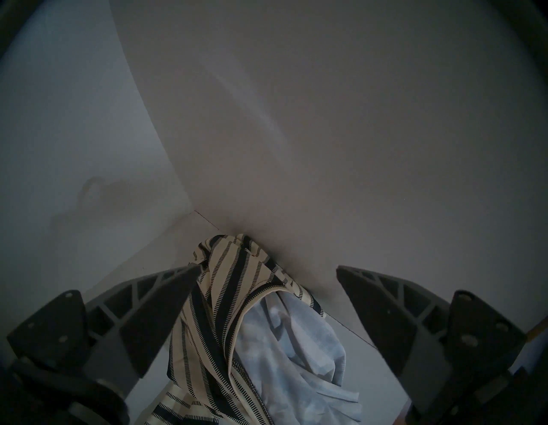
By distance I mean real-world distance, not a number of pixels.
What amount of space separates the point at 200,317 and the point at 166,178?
0.921ft

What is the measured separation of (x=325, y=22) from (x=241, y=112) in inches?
3.92

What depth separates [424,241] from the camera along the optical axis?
4.88 inches

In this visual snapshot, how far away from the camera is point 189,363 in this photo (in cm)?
23.4

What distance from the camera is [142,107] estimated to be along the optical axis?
1.027 ft

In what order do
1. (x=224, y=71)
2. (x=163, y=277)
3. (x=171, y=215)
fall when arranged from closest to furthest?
(x=163, y=277) → (x=224, y=71) → (x=171, y=215)

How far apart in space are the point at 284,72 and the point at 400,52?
0.068m

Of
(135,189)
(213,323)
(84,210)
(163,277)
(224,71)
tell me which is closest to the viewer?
(163,277)

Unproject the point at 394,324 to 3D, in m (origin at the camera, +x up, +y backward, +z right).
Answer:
(-0.039, -0.065, 0.042)

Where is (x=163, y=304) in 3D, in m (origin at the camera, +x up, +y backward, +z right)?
(-0.037, -0.077, -0.043)

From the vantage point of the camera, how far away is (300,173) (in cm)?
16.7

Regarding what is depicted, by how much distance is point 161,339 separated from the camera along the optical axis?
7.5 cm

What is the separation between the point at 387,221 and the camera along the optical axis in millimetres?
136

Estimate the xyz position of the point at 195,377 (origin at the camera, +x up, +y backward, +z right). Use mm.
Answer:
(-196, -213, -88)

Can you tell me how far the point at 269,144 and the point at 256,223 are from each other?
0.137 m

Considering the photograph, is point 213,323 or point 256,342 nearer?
point 256,342

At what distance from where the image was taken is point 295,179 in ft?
0.579

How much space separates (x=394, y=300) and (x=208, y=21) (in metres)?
0.201

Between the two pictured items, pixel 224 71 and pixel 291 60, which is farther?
pixel 224 71

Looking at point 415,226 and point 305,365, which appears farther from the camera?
point 305,365

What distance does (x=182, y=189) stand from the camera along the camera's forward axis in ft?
1.453

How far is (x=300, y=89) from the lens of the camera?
12.2cm

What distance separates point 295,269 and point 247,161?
0.166 metres
